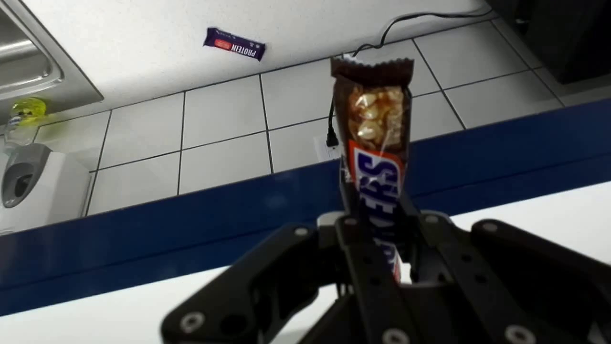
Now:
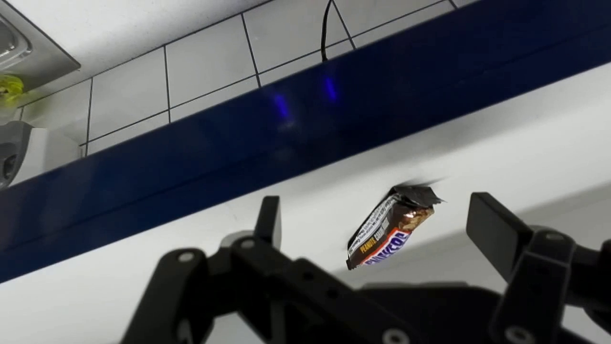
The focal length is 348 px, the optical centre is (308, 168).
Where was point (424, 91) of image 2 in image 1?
[418, 193]
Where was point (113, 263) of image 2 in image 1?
[148, 297]
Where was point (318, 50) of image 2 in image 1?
[325, 117]
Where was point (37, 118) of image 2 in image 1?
[52, 140]
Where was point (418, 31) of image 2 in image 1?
[417, 145]
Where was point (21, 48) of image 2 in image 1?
[53, 77]
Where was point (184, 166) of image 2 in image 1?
[224, 225]
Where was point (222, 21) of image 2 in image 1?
[241, 78]
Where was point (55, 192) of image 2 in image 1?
[109, 231]
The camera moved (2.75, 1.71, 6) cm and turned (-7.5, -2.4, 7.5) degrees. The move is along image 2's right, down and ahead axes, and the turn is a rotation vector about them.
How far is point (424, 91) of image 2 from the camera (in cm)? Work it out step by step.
In image 1: (418, 193)
Lens distortion: small
With the camera's turn undone = (418, 193) rotated by (7.5, 2.4, -7.5) degrees = (434, 132)
Parallax in y = 132 − 91 = 41 px
Pixels from centre = 132 − 168 = -36 px
Depth = (focal length × move down − pixels from centre × move ahead) ÷ parallax = (348 × 1.71 − (-36) × 6) ÷ 41 = (595.08 − (-216)) ÷ 41 = 811.08 ÷ 41 = 19.8 cm
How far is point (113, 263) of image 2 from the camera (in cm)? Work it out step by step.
In image 1: (148, 297)
Lens distortion: small
With the camera's turn undone = (148, 297) rotated by (7.5, 2.4, -7.5) degrees = (186, 263)
Parallax in x = 186 − 113 = 73 px
Pixels from centre = 186 − 308 = -122 px
Depth = (focal length × move right − pixels from centre × move ahead) ÷ parallax = (348 × 2.75 − (-122) × 6) ÷ 73 = (957 − (-732)) ÷ 73 = 1689 ÷ 73 = 23.1 cm
